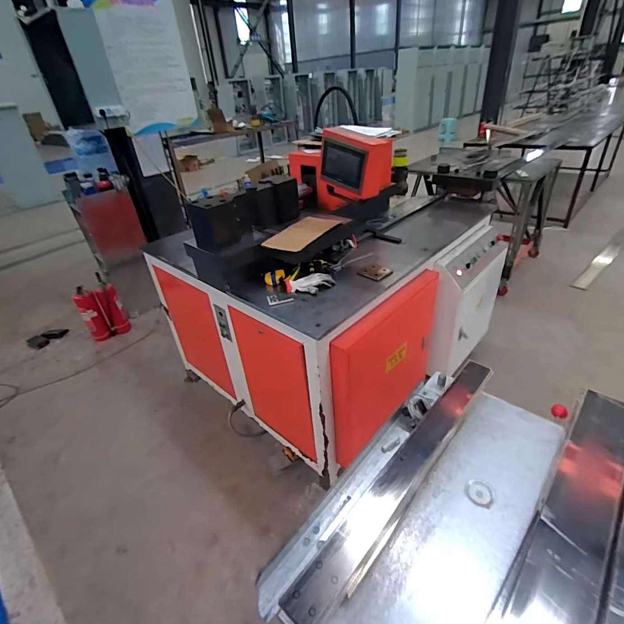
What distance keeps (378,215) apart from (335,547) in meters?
1.785

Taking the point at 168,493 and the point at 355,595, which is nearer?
the point at 355,595

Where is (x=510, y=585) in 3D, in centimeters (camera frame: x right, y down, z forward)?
(31.0, 42.8, 55.3)

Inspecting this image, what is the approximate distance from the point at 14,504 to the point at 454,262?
7.651ft

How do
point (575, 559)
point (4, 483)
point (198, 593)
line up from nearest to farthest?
1. point (575, 559)
2. point (198, 593)
3. point (4, 483)

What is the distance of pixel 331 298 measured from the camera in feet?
4.054

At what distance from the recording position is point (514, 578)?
0.559m

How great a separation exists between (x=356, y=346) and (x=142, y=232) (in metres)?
2.084

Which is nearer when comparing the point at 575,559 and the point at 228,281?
the point at 575,559

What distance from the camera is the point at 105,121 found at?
7.475 ft

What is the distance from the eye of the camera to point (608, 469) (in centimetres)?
69.1

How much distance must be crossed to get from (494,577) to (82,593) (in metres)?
1.534

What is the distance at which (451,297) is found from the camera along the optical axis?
1.615 m

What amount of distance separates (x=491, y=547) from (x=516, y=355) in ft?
5.717

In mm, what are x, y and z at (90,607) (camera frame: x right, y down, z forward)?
(-820, 1096, 1311)

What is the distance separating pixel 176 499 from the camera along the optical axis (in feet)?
5.392

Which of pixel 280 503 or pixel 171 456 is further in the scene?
pixel 171 456

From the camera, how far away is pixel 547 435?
793mm

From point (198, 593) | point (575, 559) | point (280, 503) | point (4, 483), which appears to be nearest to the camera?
point (575, 559)

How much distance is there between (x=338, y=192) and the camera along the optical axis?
1.392 meters

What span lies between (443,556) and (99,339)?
2624 millimetres

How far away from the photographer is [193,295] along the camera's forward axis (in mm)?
2081

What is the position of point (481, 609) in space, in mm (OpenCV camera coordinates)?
(264, 462, 550)
